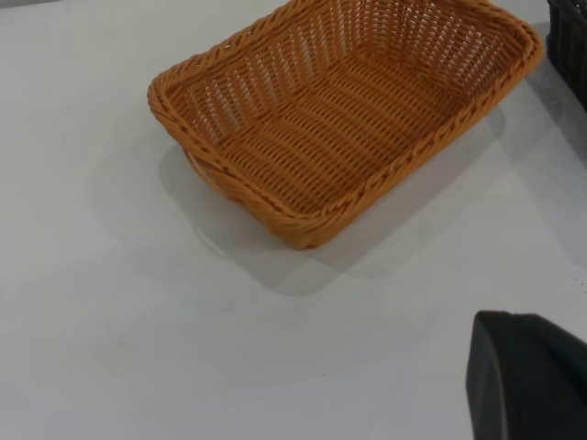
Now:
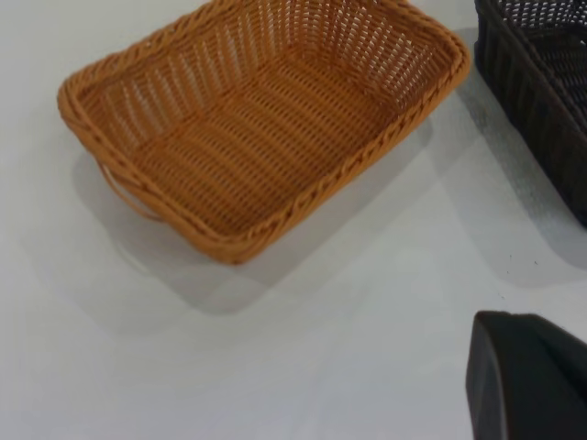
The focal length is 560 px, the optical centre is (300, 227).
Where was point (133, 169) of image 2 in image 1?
[215, 155]
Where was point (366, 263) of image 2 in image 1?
[437, 249]
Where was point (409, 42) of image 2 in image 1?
[479, 34]
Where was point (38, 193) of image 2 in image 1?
[129, 186]
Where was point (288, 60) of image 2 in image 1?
[358, 60]
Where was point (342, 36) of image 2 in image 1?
[411, 33]
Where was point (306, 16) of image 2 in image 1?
[376, 16]
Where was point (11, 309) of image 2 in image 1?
[104, 288]
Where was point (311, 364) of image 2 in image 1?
[383, 344]
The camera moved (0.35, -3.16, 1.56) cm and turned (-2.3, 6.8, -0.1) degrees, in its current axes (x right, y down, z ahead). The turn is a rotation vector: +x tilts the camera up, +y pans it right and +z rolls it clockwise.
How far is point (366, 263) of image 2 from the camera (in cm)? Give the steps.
In image 1: (437, 249)
Lens distortion: small
Corrected for the turn = (437, 249) rotated by (2.3, -6.8, 0.1) degrees = (368, 226)
Parallax in y = 226 − 263 = -37 px
Pixels from centre = 226 − 227 = -1 px
Depth = (focal length × move down − pixels from centre × move ahead) ÷ parallax = (560 × (-3.16) − (-1) × 1.56) ÷ (-37) = (-1769.6 − (-1.56)) ÷ (-37) = -1768.04 ÷ (-37) = 47.8 cm
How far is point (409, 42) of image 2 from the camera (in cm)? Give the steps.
In image 1: (479, 34)
Lens distortion: small
Corrected for the turn = (479, 34) rotated by (2.3, -6.8, 0.1) degrees = (410, 15)
Parallax in y = 15 − 42 = -27 px
Pixels from centre = 15 − 227 = -212 px
Depth = (focal length × move down − pixels from centre × move ahead) ÷ parallax = (560 × (-3.16) − (-212) × 1.56) ÷ (-27) = (-1769.6 − (-330.72)) ÷ (-27) = -1438.88 ÷ (-27) = 53.3 cm
